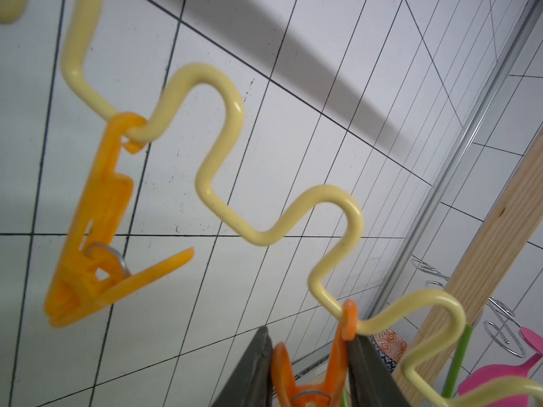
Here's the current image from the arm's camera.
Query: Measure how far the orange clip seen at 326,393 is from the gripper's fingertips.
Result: 2.1cm
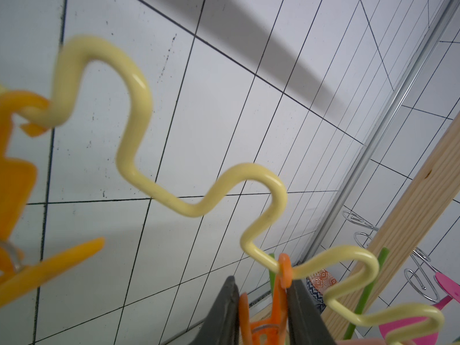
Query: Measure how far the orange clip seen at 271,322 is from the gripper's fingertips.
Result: 1.8cm
